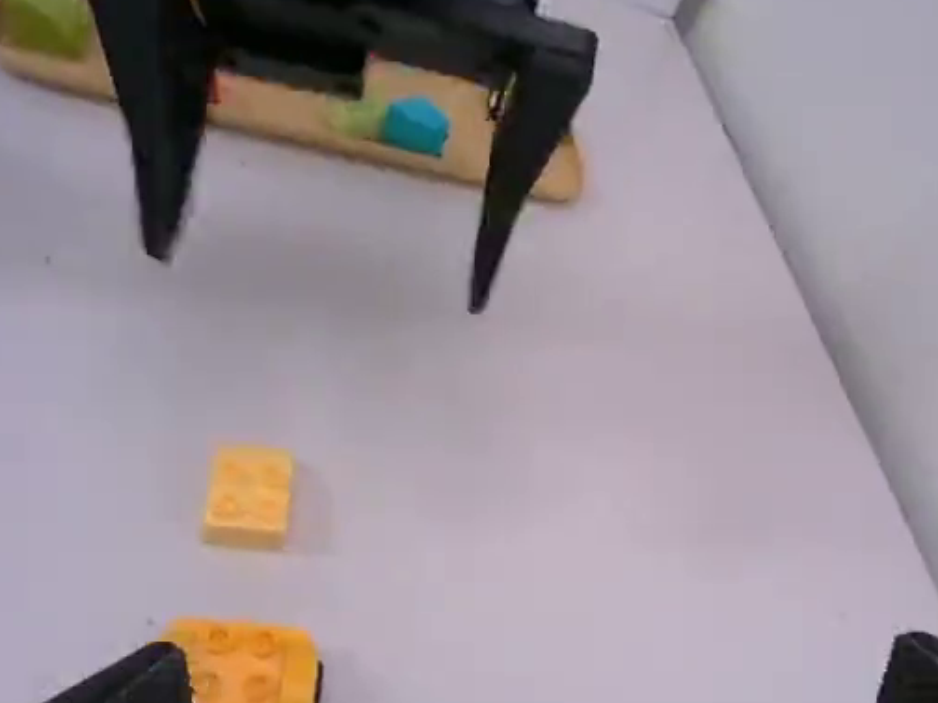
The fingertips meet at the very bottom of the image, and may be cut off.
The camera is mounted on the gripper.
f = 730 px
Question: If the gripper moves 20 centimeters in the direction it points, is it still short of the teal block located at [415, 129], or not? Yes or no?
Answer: Yes.

